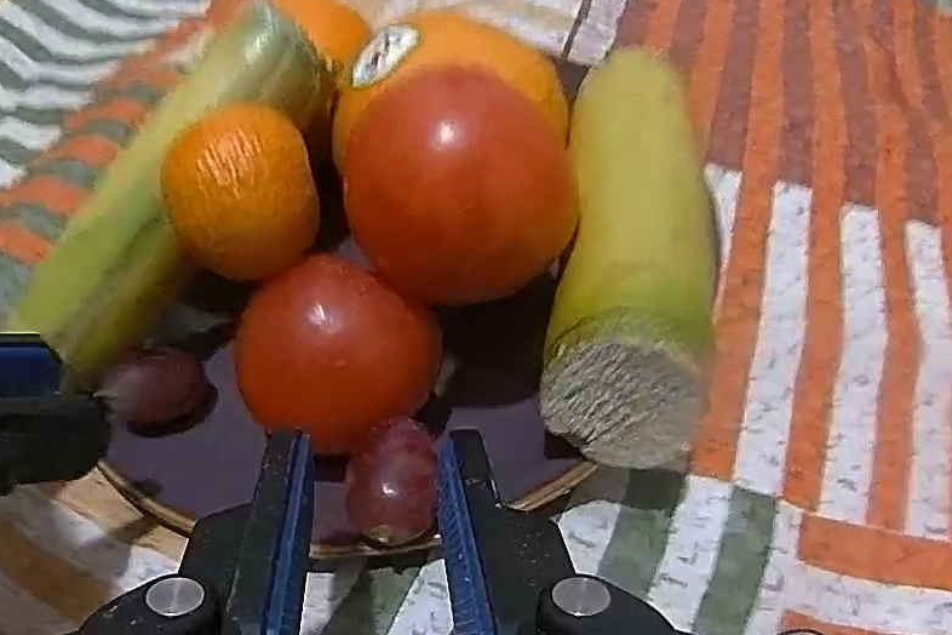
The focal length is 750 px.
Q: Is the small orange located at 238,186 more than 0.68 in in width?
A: Yes
